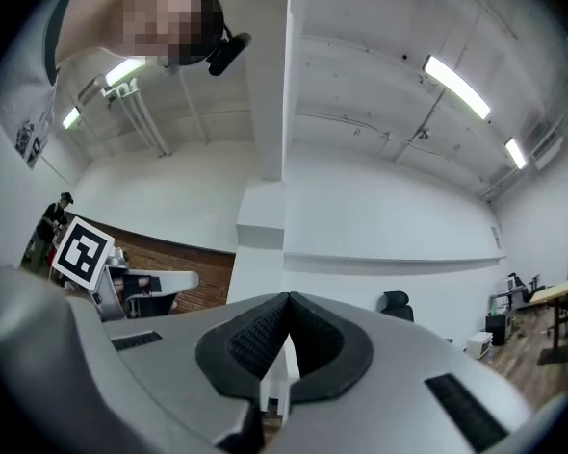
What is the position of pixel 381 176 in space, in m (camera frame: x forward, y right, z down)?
(1.743, 1.376, -0.710)

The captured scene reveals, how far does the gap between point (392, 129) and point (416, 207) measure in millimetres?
1234

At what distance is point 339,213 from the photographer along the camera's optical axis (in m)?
1.466

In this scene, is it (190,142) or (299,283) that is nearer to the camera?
(299,283)

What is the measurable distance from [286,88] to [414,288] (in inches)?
90.52

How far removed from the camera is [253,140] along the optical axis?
2007 mm

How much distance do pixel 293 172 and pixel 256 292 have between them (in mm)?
1358

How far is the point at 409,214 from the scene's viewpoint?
4.908 ft

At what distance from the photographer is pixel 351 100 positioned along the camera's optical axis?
4.675 feet

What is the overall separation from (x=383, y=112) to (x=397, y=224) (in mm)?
1578

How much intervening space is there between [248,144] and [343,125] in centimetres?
136.6

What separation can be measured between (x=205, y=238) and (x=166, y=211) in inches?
27.87

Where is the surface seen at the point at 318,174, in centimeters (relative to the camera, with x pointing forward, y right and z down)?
(168.6, 41.7, -64.3)

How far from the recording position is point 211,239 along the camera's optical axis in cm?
136.0

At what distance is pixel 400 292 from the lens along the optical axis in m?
1.209

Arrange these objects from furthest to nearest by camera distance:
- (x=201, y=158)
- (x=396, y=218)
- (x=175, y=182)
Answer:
(x=201, y=158)
(x=175, y=182)
(x=396, y=218)

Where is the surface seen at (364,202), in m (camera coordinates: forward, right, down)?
(1.538, 0.932, -0.282)

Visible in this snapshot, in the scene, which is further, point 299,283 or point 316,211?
point 316,211

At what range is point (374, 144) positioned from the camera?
1738 mm

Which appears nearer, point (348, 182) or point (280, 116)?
point (280, 116)

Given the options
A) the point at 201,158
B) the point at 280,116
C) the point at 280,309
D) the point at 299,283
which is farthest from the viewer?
the point at 201,158

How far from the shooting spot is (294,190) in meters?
1.565

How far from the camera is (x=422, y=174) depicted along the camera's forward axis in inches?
73.19
